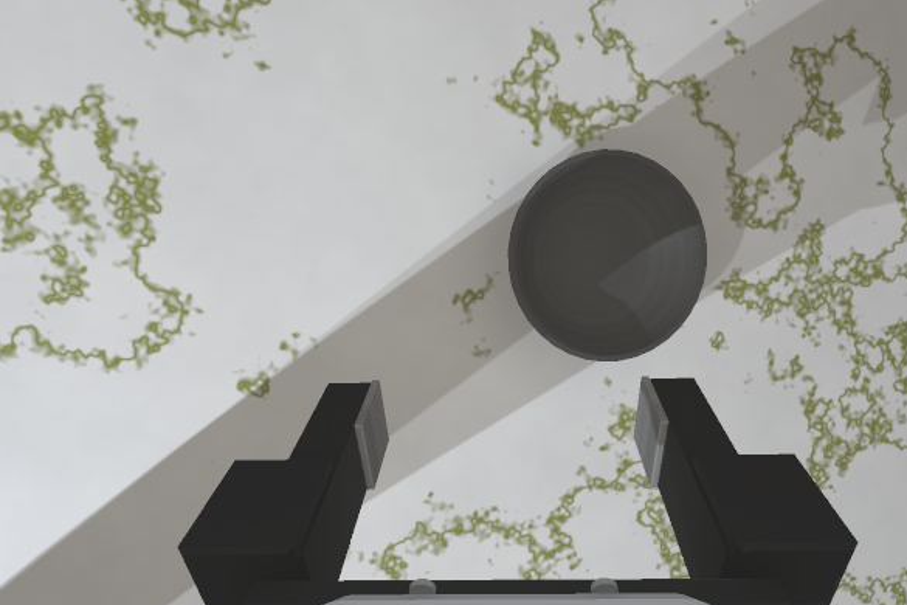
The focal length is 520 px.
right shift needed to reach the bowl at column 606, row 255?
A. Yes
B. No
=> A
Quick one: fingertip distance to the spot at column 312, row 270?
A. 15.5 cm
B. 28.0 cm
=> A
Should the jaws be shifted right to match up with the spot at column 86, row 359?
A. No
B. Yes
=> A
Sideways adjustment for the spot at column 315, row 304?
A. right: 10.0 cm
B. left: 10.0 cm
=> B
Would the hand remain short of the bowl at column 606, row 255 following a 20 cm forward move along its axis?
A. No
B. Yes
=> A
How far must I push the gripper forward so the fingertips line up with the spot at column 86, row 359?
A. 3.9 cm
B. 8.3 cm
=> B
